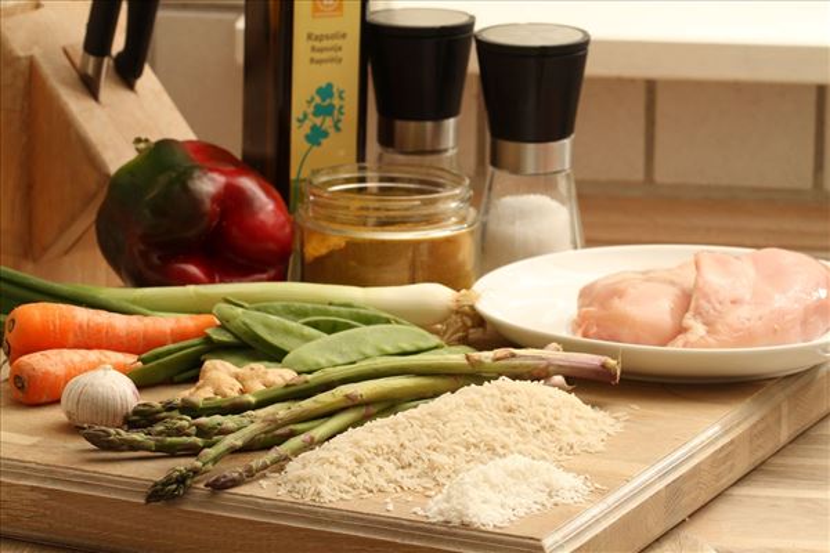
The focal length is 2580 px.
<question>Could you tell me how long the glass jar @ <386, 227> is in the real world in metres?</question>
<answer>Around 0.09m long.</answer>
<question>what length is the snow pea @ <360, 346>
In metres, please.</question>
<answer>Roughly 0.07m.</answer>
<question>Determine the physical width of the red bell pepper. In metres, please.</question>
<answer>Around 0.10m across.</answer>
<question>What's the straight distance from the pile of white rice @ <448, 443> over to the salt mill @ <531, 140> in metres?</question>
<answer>Around 0.26m.</answer>
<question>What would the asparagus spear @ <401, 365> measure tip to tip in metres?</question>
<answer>About 0.21m, I think.</answer>
